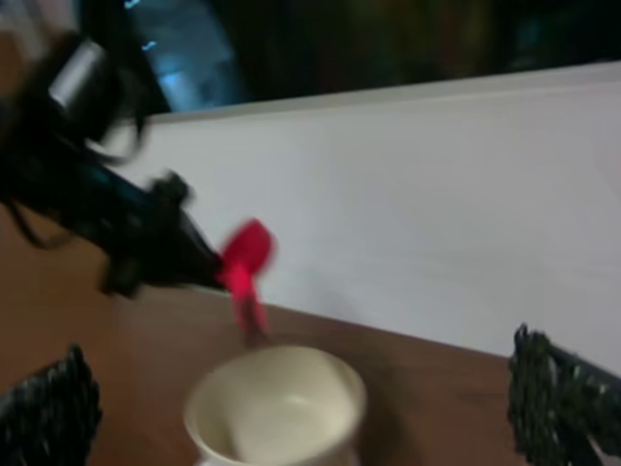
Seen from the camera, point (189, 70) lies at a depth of 0.97 m.
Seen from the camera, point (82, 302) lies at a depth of 0.92 m.
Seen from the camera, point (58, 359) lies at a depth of 0.70 m.
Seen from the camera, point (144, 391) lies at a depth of 0.59 m.
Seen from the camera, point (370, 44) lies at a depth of 0.75 m.
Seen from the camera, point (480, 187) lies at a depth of 0.55 m.
